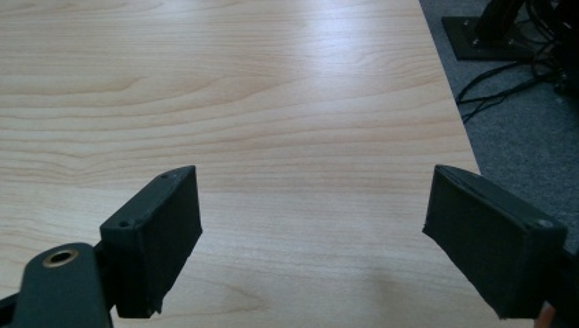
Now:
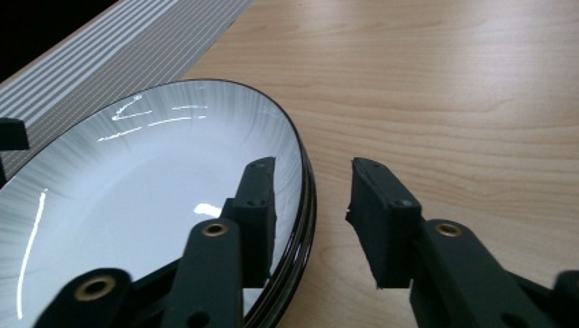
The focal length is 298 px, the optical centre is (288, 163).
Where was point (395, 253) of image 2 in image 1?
on the gripper
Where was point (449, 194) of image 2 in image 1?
[50, 174]
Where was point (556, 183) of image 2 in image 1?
[142, 149]
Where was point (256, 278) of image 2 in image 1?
on the gripper
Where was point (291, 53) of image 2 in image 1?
out of view
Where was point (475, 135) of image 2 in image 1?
[100, 113]
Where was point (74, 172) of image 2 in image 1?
out of view
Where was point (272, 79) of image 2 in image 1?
out of view
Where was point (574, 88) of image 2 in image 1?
[195, 63]
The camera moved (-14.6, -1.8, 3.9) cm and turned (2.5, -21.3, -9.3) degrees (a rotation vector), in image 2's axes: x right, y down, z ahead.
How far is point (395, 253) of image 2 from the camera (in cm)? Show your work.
In image 1: it moves with the camera, so can't triangulate
Depth ≈ 7.5 cm
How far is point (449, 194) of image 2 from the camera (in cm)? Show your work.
In image 1: (50, 174)
Lens distortion: small
Corrected for the turn = (50, 174) rotated by (-2.5, 21.3, 9.3) degrees = (195, 160)
Parallax in x = 195 - 449 = -254 px
Pixels from centre = 195 - 288 = -93 px
Depth = (focal length × move right - pixels from centre × move ahead) / parallax = (298 × (-14.6) - (-93) × 3.9) / (-254) = (-4350.8 - (-362.7)) / (-254) = -3988.1 / (-254) = 15.7 cm
